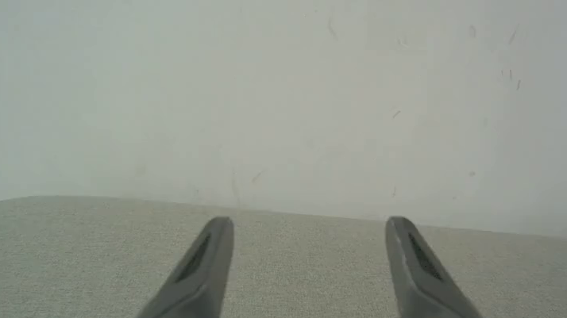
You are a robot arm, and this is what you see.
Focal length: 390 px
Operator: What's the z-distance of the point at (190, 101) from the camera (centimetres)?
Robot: 58.6 centimetres
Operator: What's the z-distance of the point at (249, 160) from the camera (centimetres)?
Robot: 62.3 centimetres
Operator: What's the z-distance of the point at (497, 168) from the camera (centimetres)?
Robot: 61.9 centimetres
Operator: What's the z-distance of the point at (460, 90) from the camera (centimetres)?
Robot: 56.7 centimetres
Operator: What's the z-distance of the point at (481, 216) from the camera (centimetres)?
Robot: 65.9 centimetres
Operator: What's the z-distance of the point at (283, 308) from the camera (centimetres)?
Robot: 31.3 centimetres
